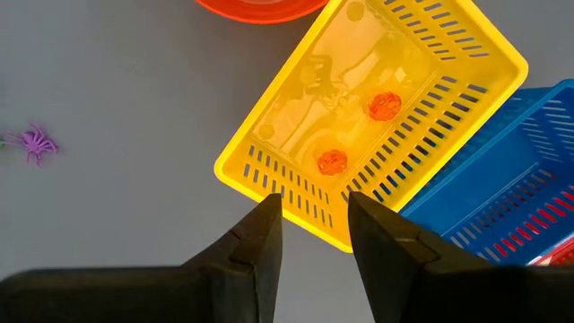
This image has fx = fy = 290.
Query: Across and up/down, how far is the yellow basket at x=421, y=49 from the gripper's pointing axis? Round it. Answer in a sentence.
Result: Go 3 inches right and 2 inches up.
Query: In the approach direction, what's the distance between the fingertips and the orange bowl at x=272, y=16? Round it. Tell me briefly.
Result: Still 3 inches.
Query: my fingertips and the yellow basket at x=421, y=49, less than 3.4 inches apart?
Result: No
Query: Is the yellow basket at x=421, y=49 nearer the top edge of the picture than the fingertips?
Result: Yes.
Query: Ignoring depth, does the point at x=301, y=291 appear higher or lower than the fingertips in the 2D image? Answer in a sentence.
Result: The point at x=301, y=291 is lower in the 2D image.
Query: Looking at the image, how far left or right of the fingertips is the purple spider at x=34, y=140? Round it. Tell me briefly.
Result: Should be 7 inches left.
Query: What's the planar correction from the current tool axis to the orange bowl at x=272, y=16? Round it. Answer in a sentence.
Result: Shift 1 inch left and 3 inches up.
